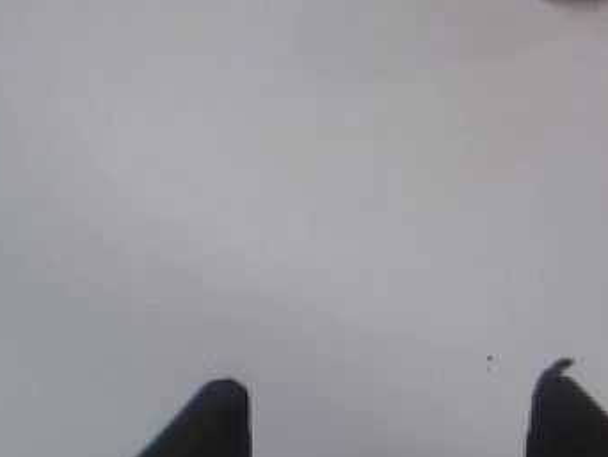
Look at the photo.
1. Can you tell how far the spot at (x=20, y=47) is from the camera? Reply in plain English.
292 mm.
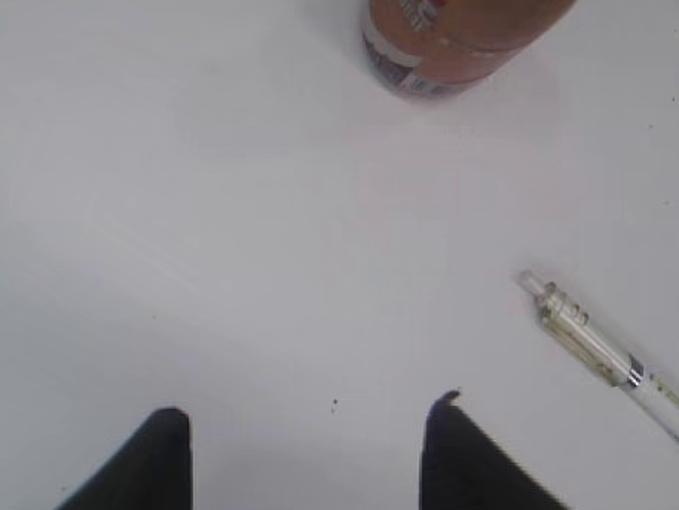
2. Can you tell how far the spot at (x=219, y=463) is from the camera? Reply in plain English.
267 mm.
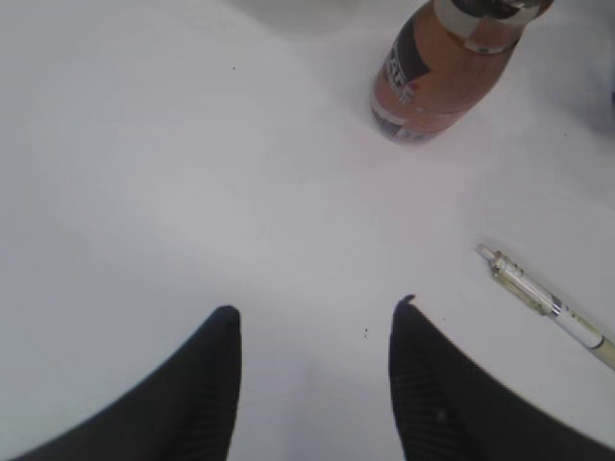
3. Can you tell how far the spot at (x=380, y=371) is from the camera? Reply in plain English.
290 mm.
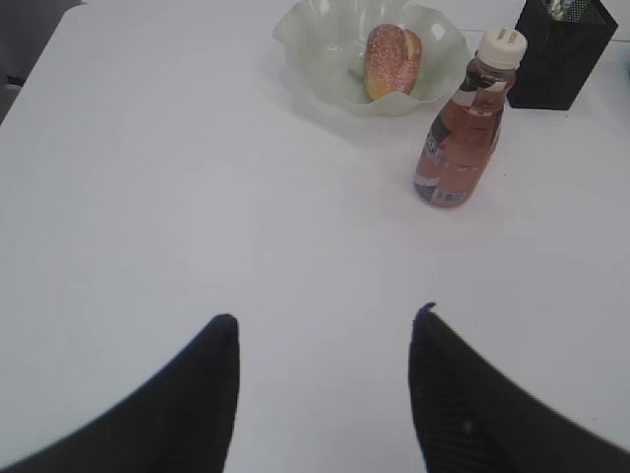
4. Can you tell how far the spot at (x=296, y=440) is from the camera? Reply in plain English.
322 mm.
